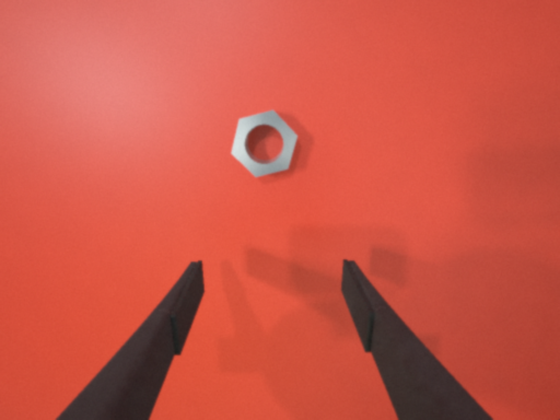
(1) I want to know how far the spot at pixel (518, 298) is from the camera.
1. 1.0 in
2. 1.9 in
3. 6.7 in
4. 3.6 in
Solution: 3. 6.7 in
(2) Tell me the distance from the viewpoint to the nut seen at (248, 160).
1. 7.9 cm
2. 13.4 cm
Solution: 2. 13.4 cm
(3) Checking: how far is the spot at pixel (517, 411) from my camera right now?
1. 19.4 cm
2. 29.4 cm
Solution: 1. 19.4 cm
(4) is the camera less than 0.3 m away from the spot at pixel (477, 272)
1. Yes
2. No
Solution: 1. Yes
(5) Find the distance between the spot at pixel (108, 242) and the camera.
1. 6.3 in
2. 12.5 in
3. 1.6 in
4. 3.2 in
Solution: 1. 6.3 in
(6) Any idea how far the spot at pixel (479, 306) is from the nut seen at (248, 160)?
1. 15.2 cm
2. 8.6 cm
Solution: 1. 15.2 cm
